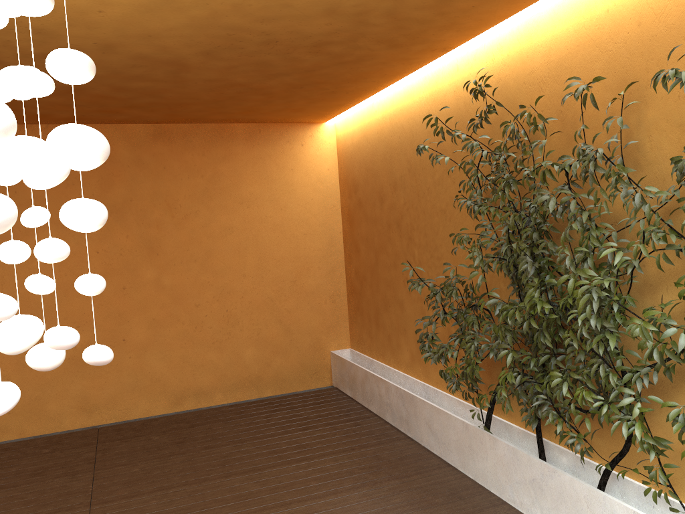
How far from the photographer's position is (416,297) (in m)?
5.24

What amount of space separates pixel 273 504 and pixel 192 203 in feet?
11.0

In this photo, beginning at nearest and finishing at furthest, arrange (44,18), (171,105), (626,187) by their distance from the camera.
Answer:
1. (626,187)
2. (44,18)
3. (171,105)

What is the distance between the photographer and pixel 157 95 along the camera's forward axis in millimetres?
4872

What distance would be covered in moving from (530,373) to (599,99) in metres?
1.61

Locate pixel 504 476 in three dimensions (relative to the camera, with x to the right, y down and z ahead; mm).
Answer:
(1030, 1391, 3766)

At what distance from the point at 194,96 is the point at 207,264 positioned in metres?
1.95

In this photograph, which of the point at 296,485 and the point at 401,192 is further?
the point at 401,192

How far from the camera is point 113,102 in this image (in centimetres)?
500

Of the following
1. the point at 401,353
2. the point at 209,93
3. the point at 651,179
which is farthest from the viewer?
the point at 401,353

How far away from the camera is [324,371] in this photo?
6.80m

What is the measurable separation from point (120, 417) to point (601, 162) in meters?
5.21

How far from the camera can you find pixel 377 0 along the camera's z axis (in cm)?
312

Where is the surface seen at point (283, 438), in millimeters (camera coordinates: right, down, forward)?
(-513, 1585, 5196)

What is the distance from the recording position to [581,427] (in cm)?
344

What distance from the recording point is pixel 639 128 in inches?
114

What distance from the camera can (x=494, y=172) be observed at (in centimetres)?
364

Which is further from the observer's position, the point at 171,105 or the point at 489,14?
the point at 171,105

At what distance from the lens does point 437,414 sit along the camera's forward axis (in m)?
4.53

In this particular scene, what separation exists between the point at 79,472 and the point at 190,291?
6.87ft

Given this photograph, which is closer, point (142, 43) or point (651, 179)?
point (651, 179)

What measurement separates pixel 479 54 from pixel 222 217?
10.9 feet

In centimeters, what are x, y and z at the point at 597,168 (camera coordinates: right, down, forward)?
(117, -40, 272)
